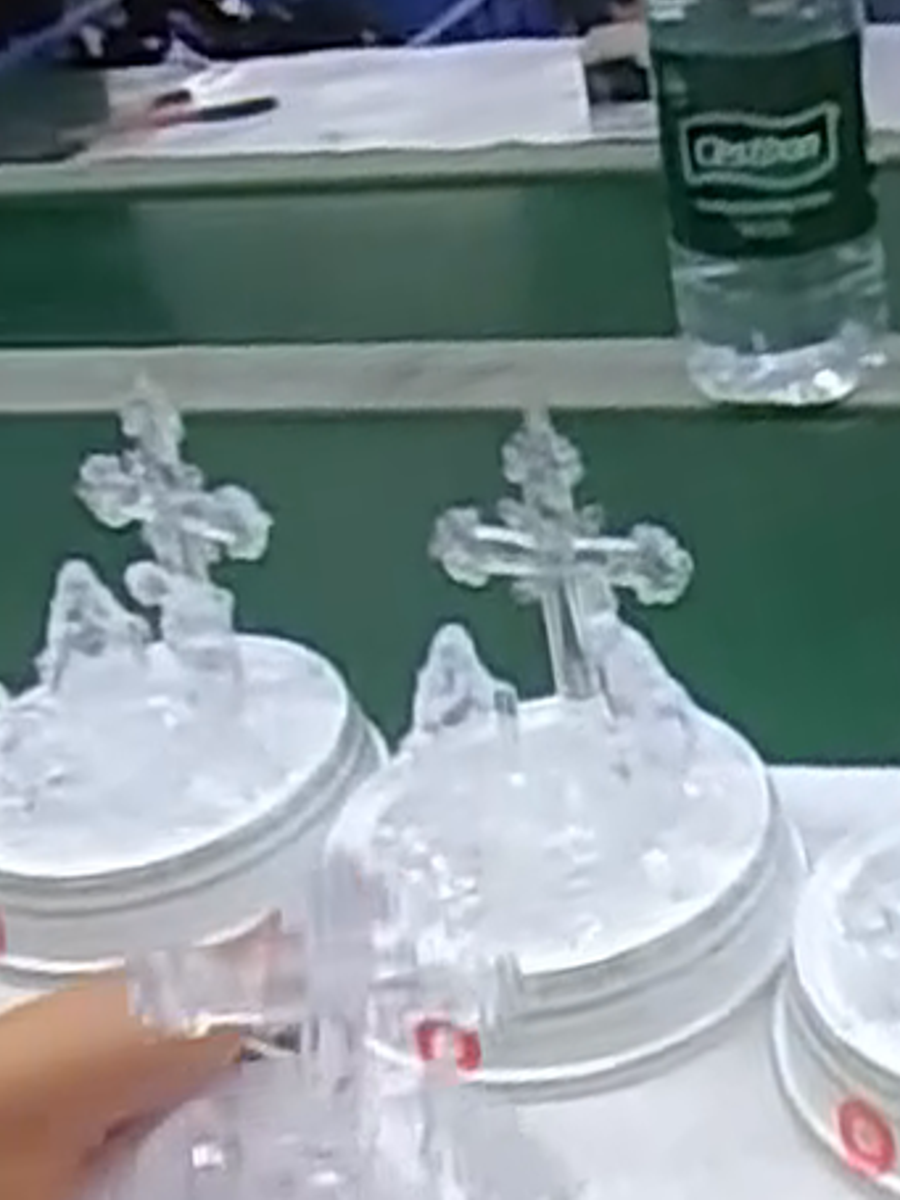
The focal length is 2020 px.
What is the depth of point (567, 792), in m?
0.54
